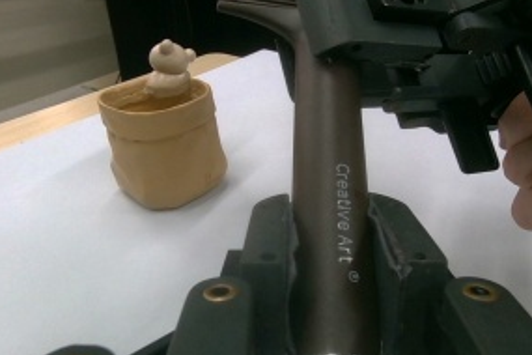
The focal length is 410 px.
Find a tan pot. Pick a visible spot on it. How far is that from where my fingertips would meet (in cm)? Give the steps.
Where the fingertips would meet: at (322, 231), depth ≈ 11.4 cm
Tan pot: at (163, 131), depth ≈ 26.0 cm
Ahead = object depth − fingertip depth = 26.0 − 11.4 = 14.6 cm
Right of the fingertips ≈ -9.0 cm
Down from the fingertips ≈ -5.4 cm
Distance = √(ahead² + right² + down²) = √(14.6² + (-9.0)² + (-5.4)²) = 18.0 cm
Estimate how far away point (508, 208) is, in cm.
32.5
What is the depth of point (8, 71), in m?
1.304
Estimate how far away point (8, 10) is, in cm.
123.6
